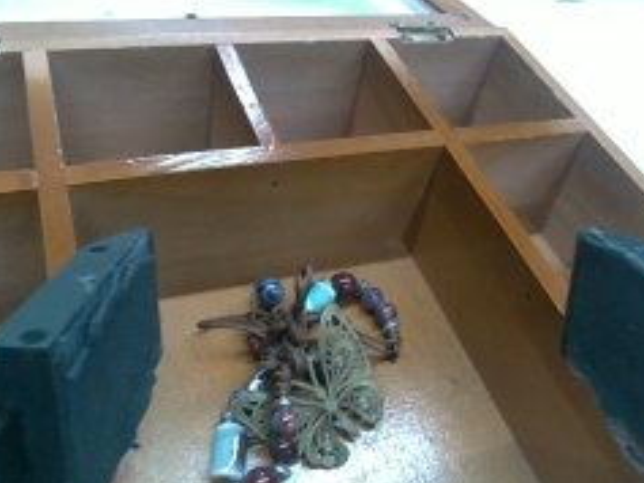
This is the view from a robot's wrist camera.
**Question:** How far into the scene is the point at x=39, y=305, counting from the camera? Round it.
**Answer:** ~3 in.

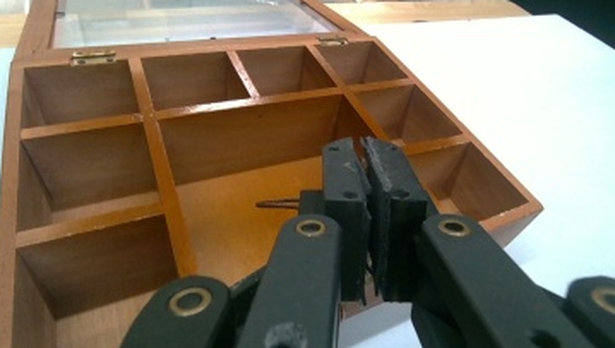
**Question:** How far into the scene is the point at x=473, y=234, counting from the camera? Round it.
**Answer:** ~3 in.

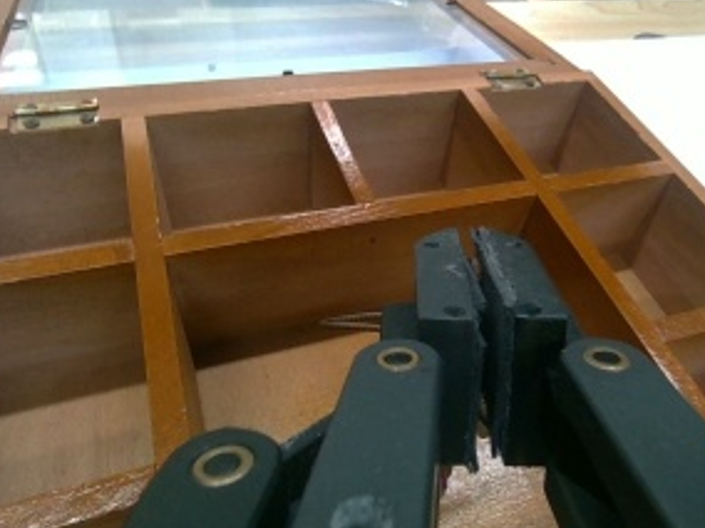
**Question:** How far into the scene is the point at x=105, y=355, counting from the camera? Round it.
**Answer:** ~7 in.

